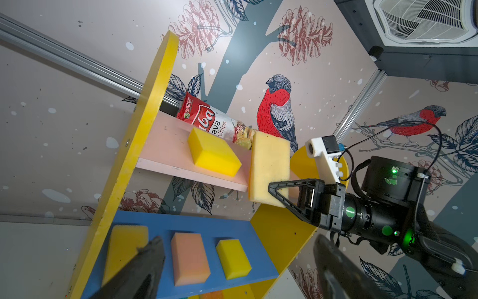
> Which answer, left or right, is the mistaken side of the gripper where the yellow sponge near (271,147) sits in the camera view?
left
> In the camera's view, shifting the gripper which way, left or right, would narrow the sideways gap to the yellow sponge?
right
